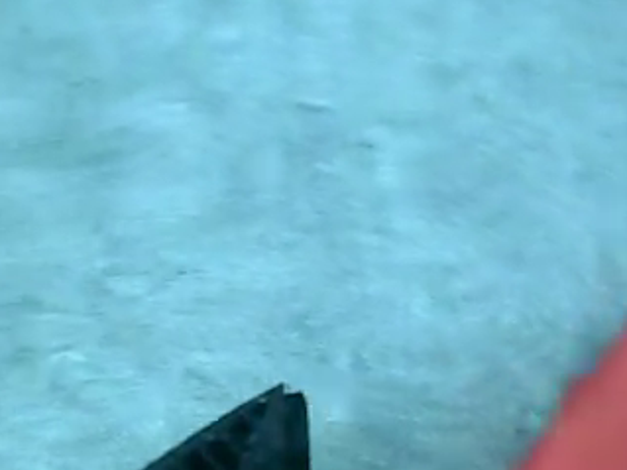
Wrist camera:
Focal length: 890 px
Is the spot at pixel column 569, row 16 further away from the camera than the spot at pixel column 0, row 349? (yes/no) No.
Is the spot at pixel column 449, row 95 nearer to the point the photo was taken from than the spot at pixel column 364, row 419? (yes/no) Yes.
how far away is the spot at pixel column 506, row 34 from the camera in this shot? 18.1 cm.
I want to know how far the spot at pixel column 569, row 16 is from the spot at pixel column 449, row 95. 2.8 cm.
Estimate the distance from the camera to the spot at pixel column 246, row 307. 21.7 cm.
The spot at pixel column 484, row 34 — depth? 18.2 cm.
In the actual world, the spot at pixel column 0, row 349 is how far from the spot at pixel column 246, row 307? 6.6 cm.
